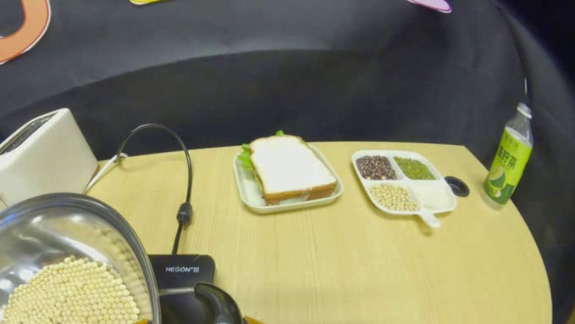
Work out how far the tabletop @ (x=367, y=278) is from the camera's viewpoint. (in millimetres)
The camera is separated from the tabletop @ (x=367, y=278) by 290 mm.

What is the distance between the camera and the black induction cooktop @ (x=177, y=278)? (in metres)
The black induction cooktop @ (x=177, y=278) is at a depth of 0.217 m.

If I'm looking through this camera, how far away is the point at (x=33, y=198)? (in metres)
The point at (x=33, y=198) appears at a camera distance of 0.171 m.

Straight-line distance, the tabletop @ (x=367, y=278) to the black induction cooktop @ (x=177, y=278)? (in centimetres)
Measured point to point, the tabletop @ (x=367, y=278) and the black induction cooktop @ (x=177, y=278) are 21.8 cm apart.

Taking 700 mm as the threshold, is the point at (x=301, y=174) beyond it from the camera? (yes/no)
No.

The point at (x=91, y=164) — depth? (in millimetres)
Measured from the camera, the point at (x=91, y=164) is 435 mm away.

